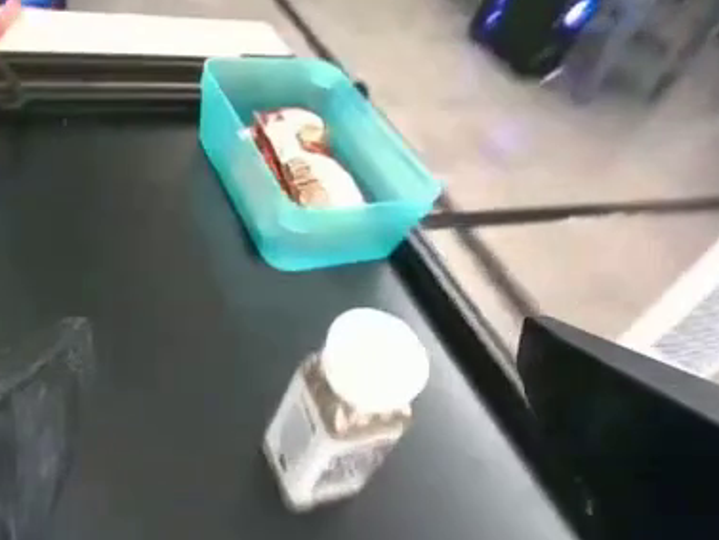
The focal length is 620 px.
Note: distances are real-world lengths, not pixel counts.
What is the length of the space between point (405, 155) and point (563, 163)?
2267 millimetres

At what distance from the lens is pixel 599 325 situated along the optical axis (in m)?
1.936

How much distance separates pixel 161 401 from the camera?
329 millimetres

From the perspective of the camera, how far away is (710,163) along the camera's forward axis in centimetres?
305.3

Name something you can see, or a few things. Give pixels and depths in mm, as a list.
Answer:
- teal bin (311, 163): 484 mm
- white-capped spice bottle (351, 411): 260 mm

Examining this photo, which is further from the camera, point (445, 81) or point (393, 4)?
point (393, 4)

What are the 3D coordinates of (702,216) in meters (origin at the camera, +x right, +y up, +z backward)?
(1.342, 0.217, -2.684)

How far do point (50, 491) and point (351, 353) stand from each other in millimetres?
184

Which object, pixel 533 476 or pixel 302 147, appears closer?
pixel 533 476

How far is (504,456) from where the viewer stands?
0.391 m

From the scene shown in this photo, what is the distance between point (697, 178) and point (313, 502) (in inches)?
118.16

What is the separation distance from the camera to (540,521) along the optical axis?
14.54 inches

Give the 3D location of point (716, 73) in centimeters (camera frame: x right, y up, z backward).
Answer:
(211.8, 118.9, -403.9)

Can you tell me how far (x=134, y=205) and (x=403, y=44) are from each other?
269.8 cm

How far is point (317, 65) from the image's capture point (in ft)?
1.720

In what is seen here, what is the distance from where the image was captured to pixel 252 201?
16.71 inches

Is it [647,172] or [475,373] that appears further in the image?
[647,172]

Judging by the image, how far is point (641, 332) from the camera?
1.464 meters
